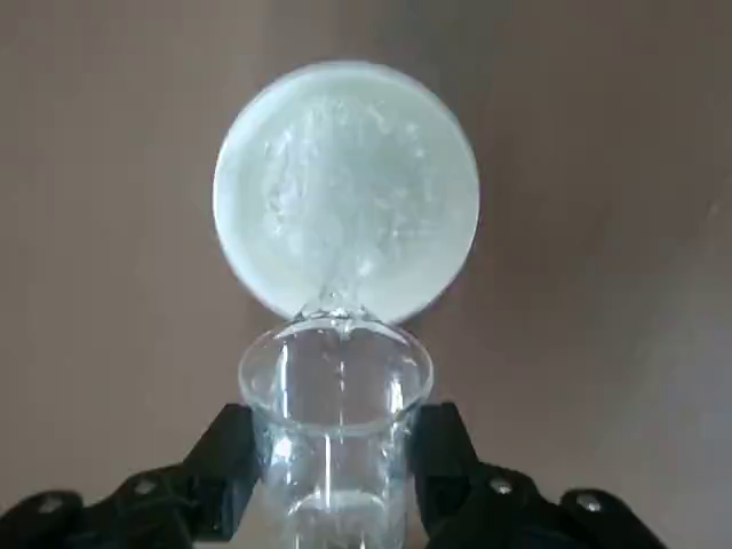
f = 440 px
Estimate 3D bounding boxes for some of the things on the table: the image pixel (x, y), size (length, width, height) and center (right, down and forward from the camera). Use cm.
1. white round bowl: [361, 157], [11.7, 11.1, 4.4], [-1.0, -3.9, 21.8] cm

